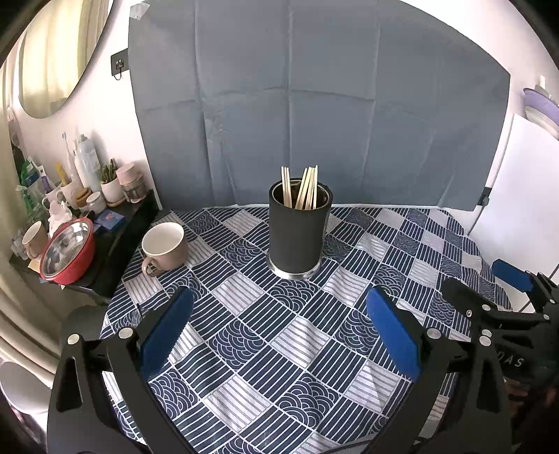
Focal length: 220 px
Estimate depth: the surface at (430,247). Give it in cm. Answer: 48.4 centimeters
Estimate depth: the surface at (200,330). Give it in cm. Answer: 32.8 centimeters
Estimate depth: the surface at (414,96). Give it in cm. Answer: 38.4 centimeters
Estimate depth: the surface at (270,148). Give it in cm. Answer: 49.1 centimeters
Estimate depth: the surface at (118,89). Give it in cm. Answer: 34.7 centimeters
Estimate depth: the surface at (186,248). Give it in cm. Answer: 43.2 centimeters
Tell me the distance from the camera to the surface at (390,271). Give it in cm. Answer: 42.9 centimeters
